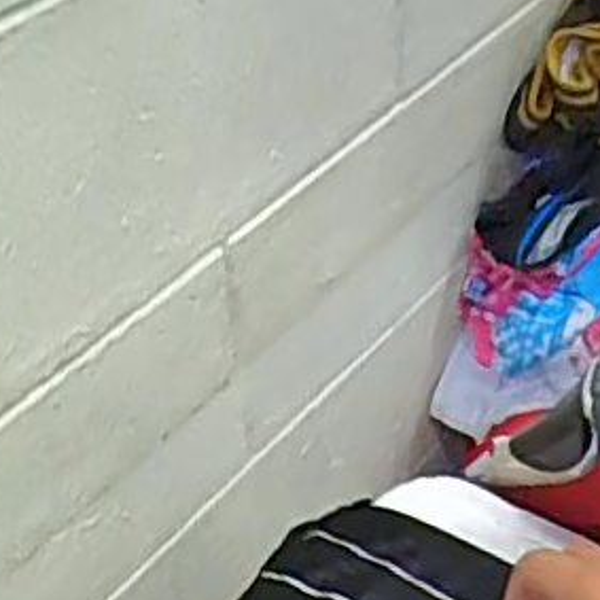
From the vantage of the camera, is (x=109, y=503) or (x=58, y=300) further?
(x=109, y=503)

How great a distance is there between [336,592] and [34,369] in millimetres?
203

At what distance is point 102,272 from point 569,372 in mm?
492

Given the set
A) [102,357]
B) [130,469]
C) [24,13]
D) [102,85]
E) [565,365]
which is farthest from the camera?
[565,365]

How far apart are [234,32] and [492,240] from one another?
0.424 m

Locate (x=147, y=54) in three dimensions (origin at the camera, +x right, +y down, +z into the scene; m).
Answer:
(-0.082, -0.132, 0.631)

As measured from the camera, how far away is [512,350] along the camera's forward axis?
1024 millimetres

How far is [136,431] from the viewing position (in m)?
0.744

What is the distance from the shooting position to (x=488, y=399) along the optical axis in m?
1.116

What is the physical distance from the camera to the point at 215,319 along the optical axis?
78.4 cm

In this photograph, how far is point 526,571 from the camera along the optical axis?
536 mm

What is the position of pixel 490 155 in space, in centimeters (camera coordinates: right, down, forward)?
(16.1, -12.2, 101.2)

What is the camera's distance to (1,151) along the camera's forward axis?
567mm

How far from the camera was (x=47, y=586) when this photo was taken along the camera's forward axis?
2.374 feet

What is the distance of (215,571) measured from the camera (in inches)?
35.89

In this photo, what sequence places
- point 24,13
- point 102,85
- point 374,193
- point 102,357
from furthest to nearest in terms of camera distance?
1. point 374,193
2. point 102,357
3. point 102,85
4. point 24,13

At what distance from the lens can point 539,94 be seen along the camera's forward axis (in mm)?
986

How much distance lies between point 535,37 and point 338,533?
0.535 m

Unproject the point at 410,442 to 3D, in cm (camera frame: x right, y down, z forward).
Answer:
(10.1, 13.1, 110.2)

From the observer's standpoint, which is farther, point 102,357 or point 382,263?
point 382,263

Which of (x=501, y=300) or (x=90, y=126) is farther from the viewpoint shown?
(x=501, y=300)

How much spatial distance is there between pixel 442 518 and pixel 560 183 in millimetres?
451

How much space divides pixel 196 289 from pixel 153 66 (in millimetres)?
163
